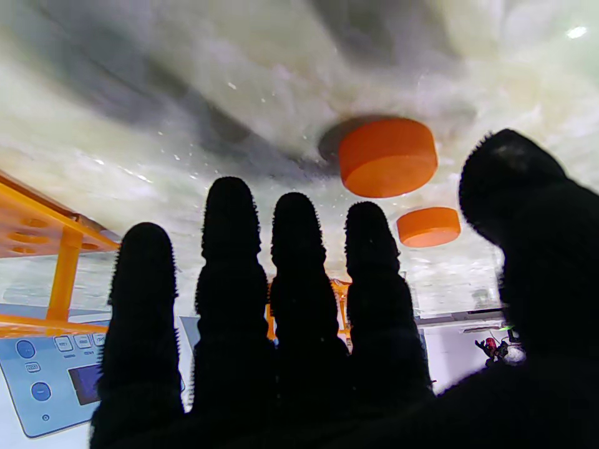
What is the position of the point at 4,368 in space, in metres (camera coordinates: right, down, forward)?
(-0.433, 0.211, 0.504)

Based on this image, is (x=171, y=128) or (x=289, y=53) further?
(x=171, y=128)

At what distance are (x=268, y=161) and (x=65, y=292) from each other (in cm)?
11.7

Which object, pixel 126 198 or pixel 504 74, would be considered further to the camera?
pixel 126 198

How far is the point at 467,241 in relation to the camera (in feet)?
0.803

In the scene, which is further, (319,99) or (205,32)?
(319,99)

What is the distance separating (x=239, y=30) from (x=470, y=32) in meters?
0.054

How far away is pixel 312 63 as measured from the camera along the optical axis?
3.39 inches

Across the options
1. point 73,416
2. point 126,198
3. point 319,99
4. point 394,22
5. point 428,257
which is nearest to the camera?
point 394,22

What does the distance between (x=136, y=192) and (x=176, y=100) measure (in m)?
0.068

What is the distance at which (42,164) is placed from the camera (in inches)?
4.95

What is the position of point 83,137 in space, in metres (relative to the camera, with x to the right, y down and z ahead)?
(-0.070, -0.028, 0.112)

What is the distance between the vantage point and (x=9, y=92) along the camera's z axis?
0.092 metres

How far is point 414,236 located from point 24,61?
172 mm

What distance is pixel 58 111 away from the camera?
0.327ft

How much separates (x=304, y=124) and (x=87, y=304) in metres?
0.440

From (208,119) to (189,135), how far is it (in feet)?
0.037

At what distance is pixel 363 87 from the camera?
9.5 cm

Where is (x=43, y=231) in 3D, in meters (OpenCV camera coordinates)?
(-0.122, 0.003, 0.165)

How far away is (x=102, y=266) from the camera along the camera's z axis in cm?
26.6

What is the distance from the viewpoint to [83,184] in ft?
0.464

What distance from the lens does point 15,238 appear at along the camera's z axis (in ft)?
0.571

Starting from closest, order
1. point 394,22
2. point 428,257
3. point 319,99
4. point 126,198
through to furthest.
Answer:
1. point 394,22
2. point 319,99
3. point 126,198
4. point 428,257
